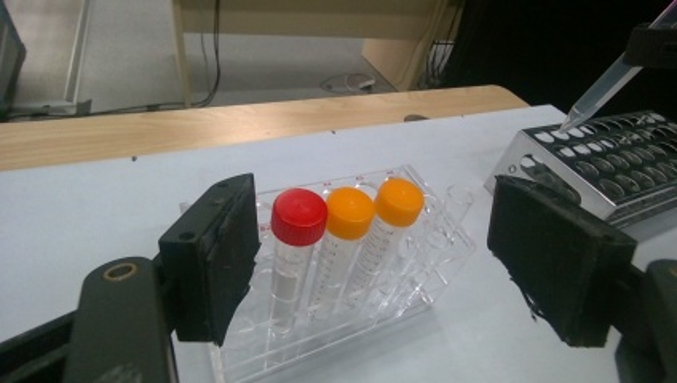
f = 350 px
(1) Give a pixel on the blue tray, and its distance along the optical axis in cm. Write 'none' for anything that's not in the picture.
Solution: none
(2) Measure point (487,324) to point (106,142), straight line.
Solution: About 38.2 cm apart.
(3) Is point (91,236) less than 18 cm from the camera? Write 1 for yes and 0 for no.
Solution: 0
